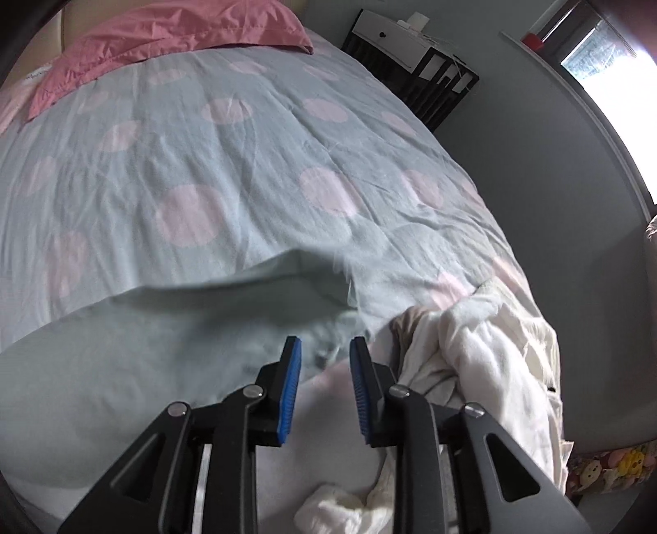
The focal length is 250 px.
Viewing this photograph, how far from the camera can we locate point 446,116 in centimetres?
97.4

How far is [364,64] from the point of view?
2.774 feet

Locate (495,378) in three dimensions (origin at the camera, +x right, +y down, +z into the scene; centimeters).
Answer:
(12.4, 7.4, 14.3)

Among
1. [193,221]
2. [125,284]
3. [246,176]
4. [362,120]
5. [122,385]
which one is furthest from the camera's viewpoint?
[362,120]

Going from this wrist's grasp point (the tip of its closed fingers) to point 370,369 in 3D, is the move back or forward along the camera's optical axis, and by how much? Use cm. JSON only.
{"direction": "back", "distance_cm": 3.8}

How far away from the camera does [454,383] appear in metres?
0.16

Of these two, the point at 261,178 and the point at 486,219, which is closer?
the point at 261,178

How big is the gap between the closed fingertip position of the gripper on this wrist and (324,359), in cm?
7.2

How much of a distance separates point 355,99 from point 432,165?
0.19 m

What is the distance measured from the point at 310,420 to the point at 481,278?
284 mm

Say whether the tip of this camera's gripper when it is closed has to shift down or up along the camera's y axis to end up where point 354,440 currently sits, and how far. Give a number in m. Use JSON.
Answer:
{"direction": "down", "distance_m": 0.098}

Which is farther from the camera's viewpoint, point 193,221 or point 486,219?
point 486,219

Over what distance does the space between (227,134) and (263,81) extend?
6.68 inches

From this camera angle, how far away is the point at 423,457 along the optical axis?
47 millimetres

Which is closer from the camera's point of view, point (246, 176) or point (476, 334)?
point (476, 334)

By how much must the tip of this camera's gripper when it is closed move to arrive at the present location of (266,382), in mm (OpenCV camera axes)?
(-22, 1, -46)

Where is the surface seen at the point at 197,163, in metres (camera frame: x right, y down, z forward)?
(-0.136, -0.120, 0.223)

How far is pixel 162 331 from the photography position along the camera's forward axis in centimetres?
16.2

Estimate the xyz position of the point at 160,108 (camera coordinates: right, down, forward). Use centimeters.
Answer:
(-23.1, -23.5, 23.6)

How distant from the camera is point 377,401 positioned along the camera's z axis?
73mm

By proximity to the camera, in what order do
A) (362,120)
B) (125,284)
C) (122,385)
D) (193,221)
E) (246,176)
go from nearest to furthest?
(122,385), (125,284), (193,221), (246,176), (362,120)

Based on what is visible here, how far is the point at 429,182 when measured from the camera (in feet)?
1.12

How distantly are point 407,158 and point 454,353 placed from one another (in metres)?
0.30

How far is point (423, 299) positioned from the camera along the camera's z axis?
251 mm

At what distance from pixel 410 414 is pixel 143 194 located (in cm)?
27.1

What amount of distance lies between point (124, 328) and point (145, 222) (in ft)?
0.32

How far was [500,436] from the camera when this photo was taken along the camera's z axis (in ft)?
0.16
